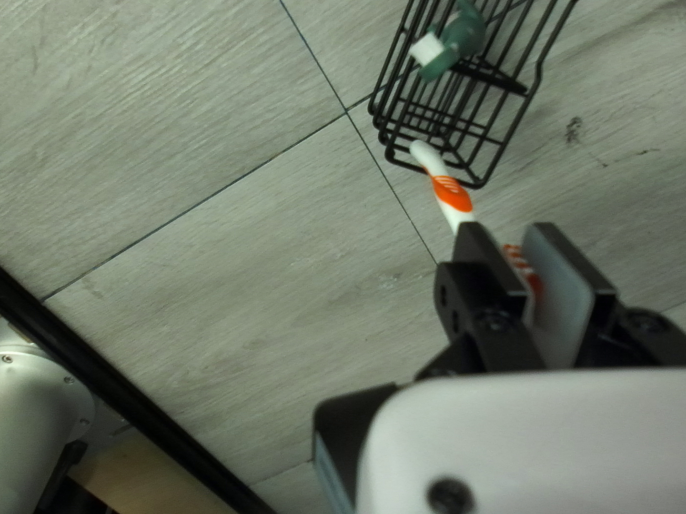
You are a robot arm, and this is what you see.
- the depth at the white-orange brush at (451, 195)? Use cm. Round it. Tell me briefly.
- The white-orange brush at (451, 195) sits 21 cm from the camera.
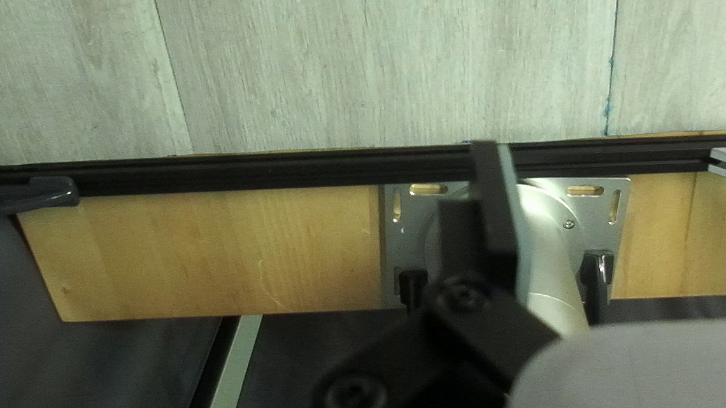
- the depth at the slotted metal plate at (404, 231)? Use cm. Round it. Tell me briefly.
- The slotted metal plate at (404, 231) sits 54 cm from the camera.
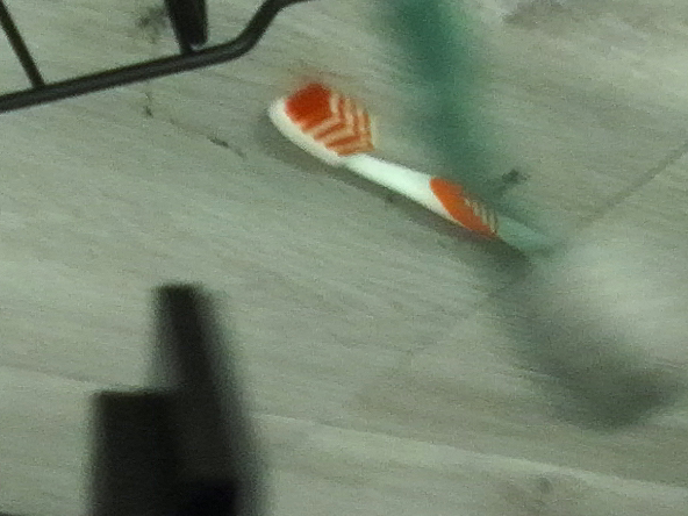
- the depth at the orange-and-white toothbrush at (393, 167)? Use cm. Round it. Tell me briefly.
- The orange-and-white toothbrush at (393, 167) sits 41 cm from the camera.
